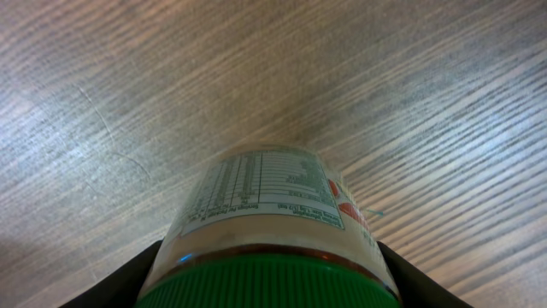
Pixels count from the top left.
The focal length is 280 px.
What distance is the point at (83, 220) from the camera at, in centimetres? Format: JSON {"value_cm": 16.9}
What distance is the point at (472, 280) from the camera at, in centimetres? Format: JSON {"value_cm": 20.2}
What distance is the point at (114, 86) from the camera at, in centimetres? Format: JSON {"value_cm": 14.5}
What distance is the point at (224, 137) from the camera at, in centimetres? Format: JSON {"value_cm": 15.6}
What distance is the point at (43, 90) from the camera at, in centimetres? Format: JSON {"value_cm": 14.3}
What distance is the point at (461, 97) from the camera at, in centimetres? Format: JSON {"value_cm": 15.6}
